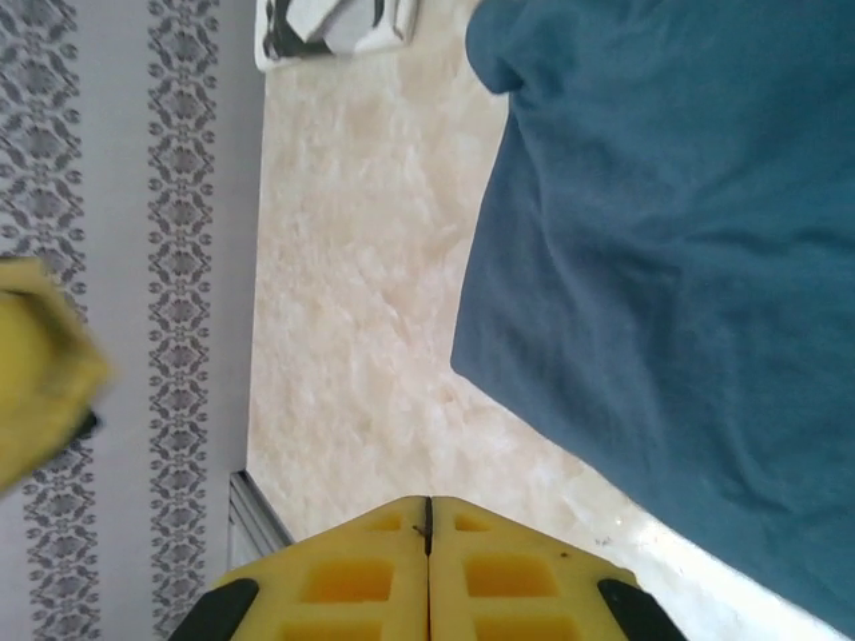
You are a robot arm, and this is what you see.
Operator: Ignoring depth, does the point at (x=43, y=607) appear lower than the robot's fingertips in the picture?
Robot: yes
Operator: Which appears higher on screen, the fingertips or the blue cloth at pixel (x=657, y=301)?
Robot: the blue cloth at pixel (x=657, y=301)
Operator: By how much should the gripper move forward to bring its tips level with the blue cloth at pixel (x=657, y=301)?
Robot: 0.111 m
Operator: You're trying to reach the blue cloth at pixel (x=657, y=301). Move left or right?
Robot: right
